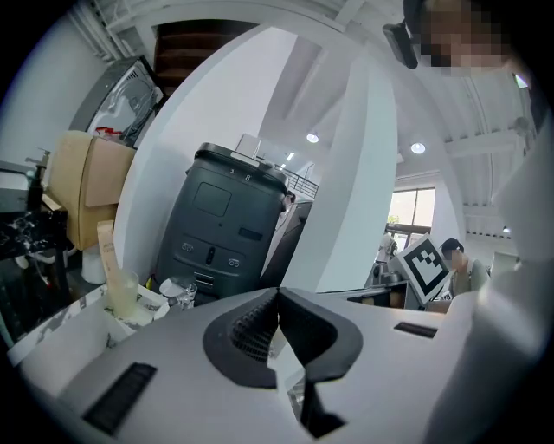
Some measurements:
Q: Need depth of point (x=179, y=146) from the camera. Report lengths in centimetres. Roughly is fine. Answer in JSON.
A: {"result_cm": 57}
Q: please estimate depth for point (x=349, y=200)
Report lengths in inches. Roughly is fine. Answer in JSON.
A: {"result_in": 14}
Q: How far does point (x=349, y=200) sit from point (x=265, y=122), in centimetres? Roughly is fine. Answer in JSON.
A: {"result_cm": 595}
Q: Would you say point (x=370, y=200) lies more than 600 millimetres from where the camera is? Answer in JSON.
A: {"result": false}
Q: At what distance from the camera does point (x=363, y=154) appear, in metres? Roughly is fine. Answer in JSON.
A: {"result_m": 0.35}
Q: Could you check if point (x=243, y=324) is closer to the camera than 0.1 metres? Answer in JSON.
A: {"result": true}
